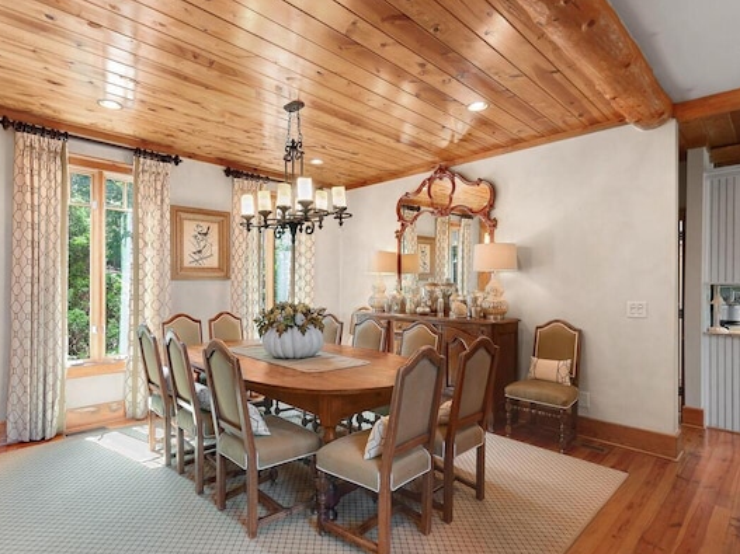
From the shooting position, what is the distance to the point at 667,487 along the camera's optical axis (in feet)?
9.56

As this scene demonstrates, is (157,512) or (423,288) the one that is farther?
(423,288)

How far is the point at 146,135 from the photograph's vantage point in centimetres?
397

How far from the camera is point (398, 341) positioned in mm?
4774

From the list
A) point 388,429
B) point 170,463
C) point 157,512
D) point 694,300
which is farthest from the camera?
point 694,300

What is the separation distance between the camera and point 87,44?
2393 mm

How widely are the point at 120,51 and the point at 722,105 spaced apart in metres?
3.97

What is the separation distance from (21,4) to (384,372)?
2633mm

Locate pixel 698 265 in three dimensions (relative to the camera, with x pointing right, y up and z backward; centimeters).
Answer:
(303, 10, -421)

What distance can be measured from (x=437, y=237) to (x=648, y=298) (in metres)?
2.07

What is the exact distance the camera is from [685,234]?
4.29m

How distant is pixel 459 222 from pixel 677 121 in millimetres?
1940

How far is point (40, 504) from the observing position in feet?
8.09

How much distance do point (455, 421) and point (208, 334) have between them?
307cm

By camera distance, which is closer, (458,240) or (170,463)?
(170,463)

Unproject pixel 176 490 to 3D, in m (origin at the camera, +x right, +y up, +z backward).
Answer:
(-1.23, -1.35, -2.70)

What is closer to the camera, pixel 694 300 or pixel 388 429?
pixel 388 429

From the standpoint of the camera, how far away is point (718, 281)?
4.22 metres

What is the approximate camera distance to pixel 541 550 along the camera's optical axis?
7.17ft

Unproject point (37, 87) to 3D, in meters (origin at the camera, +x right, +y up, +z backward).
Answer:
(-2.30, 1.31, -2.95)

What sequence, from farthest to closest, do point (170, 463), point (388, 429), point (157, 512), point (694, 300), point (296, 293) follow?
1. point (296, 293)
2. point (694, 300)
3. point (170, 463)
4. point (157, 512)
5. point (388, 429)

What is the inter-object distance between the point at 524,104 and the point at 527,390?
2.20 meters

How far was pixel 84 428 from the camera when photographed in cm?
378
